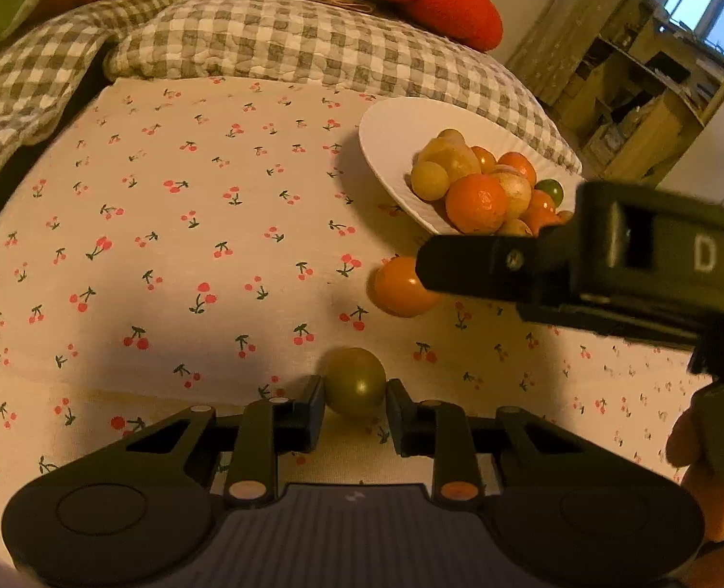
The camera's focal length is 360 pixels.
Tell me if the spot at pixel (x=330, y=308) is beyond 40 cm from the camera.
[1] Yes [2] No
2
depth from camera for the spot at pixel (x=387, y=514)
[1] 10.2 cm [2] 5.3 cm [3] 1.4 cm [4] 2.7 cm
2
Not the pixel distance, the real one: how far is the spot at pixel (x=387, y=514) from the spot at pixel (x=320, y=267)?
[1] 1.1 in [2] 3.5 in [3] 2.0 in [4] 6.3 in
4
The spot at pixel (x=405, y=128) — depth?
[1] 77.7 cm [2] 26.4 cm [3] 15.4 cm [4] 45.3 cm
2
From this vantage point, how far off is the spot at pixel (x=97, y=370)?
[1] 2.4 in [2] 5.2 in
2
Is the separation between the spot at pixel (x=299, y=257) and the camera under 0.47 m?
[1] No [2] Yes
2
